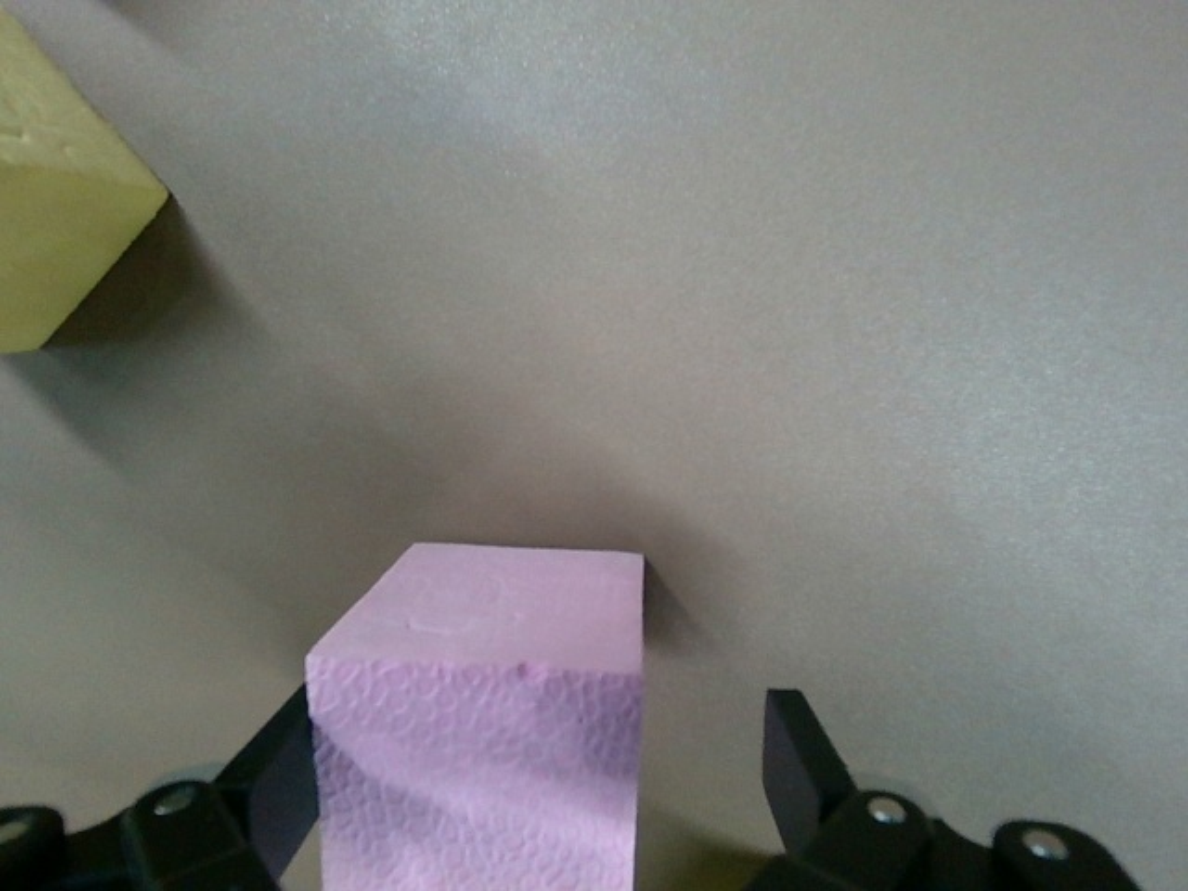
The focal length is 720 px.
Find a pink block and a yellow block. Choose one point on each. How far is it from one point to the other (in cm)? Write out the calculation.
Pink block: at (476, 687), depth ≈ 12.2 cm
Yellow block: at (80, 195), depth ≈ 15.3 cm
Gap across the image ≈ 13.1 cm
Depth gap = 15.3 - 12.2 = 3.1 cm
Total distance = sqrt(gap across the image^2 + depth gap^2) = sqrt(13.1^2 + 3.1^2) = 13.5 cm
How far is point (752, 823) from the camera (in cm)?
19.5
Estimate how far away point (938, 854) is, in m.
0.100
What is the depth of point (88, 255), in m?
0.171
